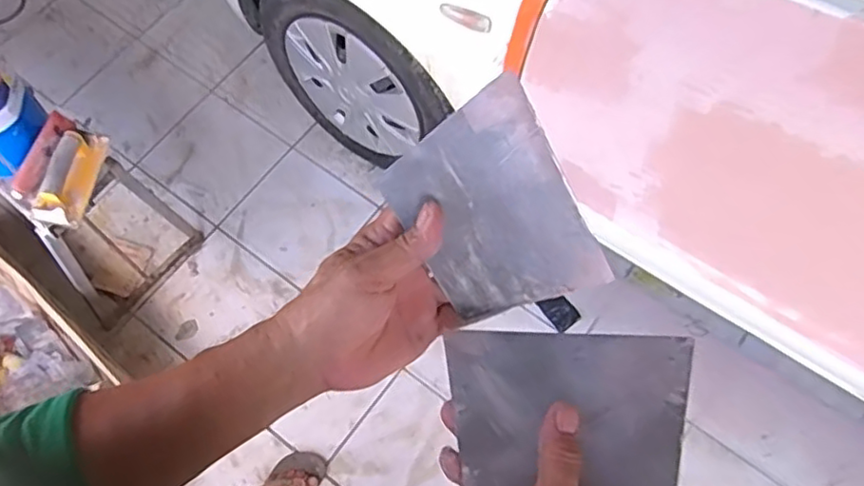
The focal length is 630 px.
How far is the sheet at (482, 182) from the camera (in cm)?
38.3
